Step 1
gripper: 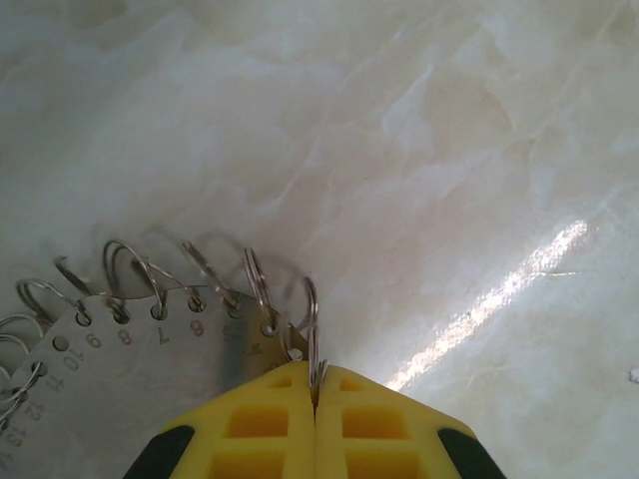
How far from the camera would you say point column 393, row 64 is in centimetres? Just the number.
10.4
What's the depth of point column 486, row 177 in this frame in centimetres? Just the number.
10.9
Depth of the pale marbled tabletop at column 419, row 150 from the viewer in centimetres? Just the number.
10.7
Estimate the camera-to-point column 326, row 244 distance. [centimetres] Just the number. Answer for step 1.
11.0
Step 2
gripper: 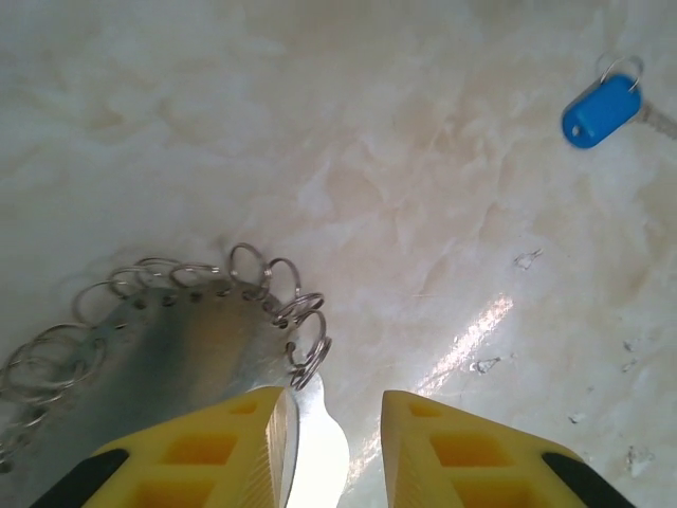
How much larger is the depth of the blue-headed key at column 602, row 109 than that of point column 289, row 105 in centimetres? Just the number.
3.1
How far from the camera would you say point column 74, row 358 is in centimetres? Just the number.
14.8
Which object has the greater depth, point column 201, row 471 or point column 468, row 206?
point column 468, row 206
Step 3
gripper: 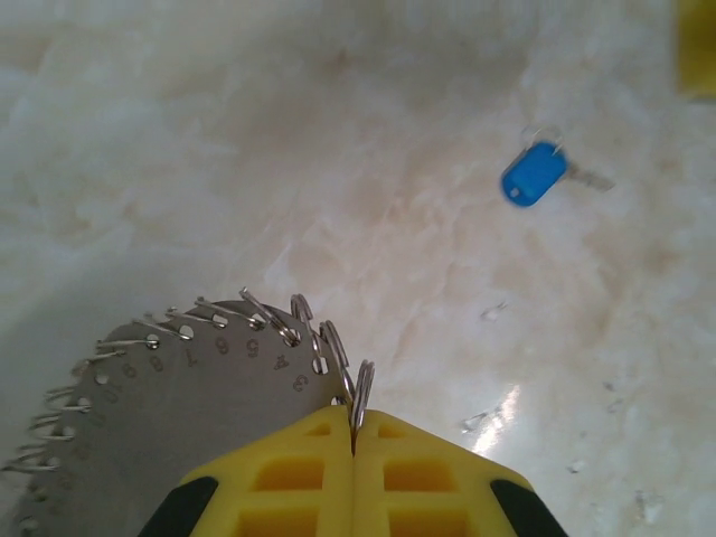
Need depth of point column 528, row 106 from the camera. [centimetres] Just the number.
26.0
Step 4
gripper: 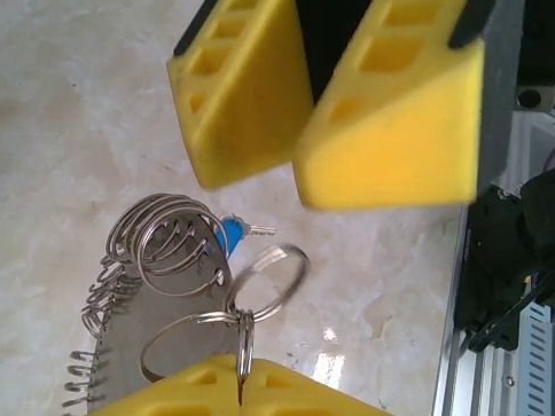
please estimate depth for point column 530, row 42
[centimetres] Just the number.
12.9
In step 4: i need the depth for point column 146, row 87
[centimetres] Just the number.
46.7
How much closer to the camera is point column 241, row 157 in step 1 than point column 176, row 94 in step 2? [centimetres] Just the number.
5.5
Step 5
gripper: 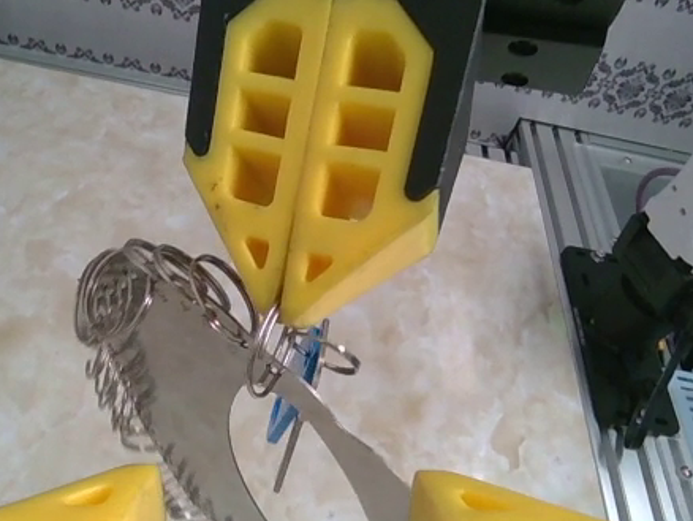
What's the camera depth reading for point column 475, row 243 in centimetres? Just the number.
65.0
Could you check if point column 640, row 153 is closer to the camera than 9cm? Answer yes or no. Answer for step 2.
no
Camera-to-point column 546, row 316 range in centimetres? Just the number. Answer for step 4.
52.5
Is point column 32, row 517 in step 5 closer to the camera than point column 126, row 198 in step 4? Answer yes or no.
yes
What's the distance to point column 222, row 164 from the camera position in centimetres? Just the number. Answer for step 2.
16.3
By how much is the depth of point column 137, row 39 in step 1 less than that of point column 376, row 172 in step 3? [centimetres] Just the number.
11.8
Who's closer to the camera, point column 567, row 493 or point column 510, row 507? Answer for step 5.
point column 510, row 507
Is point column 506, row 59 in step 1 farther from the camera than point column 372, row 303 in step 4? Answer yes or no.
no
